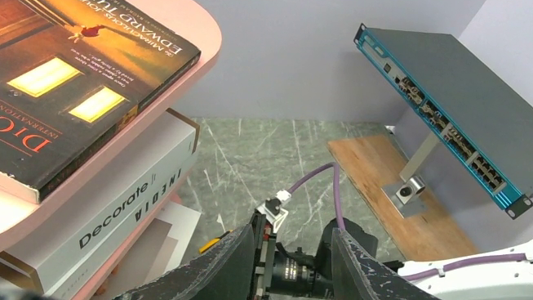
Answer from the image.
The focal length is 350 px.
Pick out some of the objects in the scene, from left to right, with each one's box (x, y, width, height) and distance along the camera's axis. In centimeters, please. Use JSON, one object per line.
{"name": "wooden board", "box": [328, 135, 149, 126], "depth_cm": 93.4}
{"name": "metal mounting bracket", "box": [382, 132, 58, 85], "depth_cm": 86.6}

